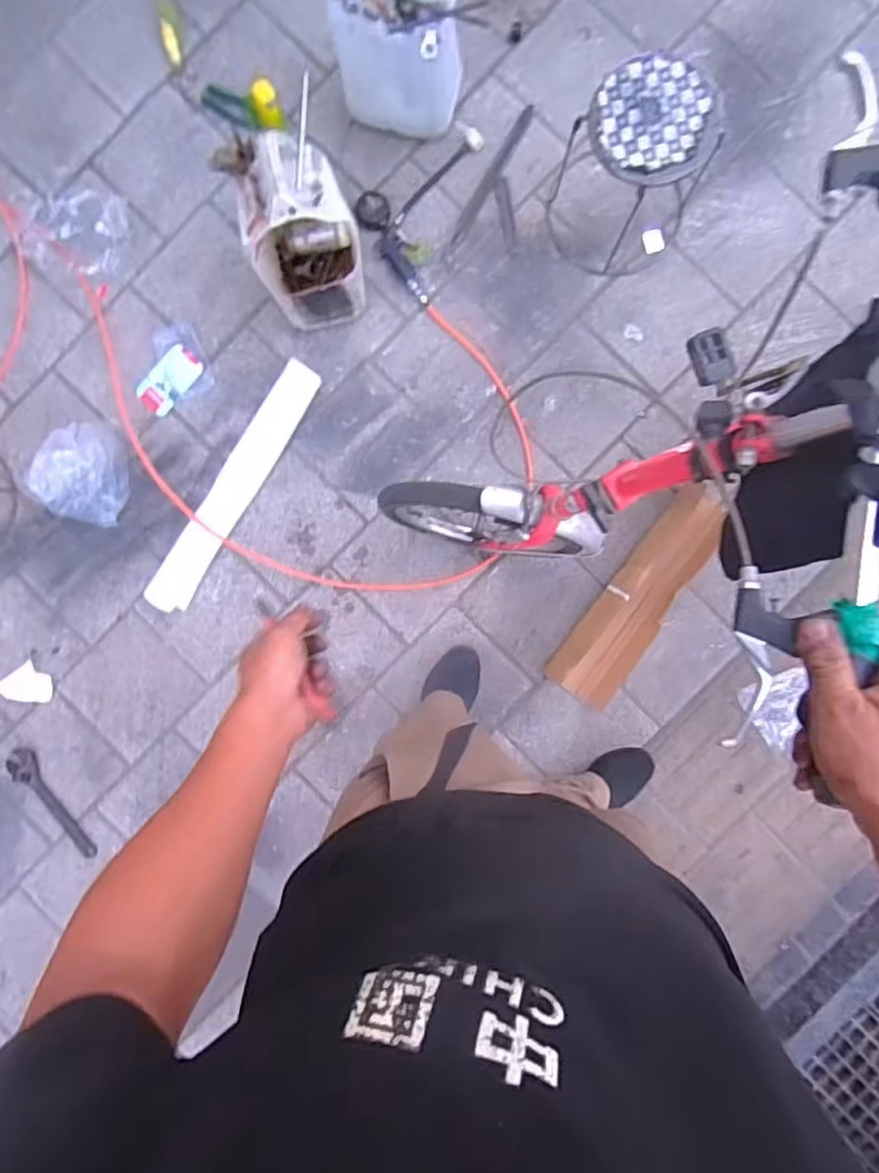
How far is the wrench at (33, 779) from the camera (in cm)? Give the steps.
Edges: (15, 748), (87, 858)
True size across the line of sight ≈ 29.2 cm
Size in the image = sqrt((87 - 15)^2 + (858 - 748)^2) = 131 px
Focal length ≈ 640 px
Depth = focal length * true size / size in the image = 640 * 29.2 / 131 = 142.7 cm
